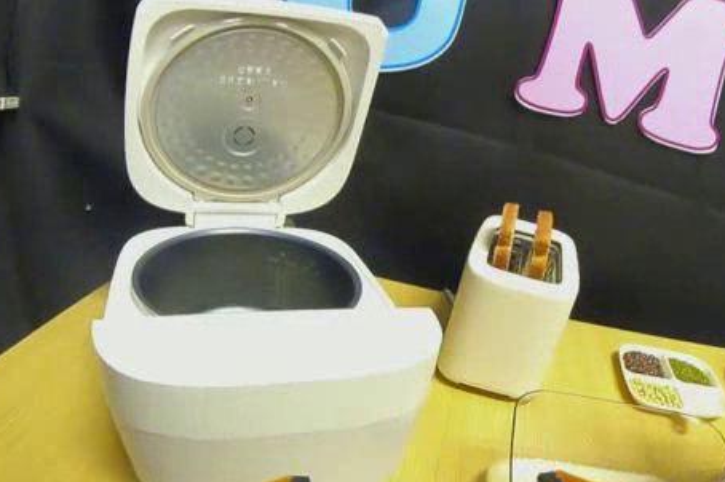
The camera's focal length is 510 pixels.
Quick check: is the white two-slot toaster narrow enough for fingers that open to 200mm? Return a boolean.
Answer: true
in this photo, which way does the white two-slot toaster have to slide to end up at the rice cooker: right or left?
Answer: left
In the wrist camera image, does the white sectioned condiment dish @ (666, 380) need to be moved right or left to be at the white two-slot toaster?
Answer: left
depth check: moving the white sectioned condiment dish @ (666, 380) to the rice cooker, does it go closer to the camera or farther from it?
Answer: closer
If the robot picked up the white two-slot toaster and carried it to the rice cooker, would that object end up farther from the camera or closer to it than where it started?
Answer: closer
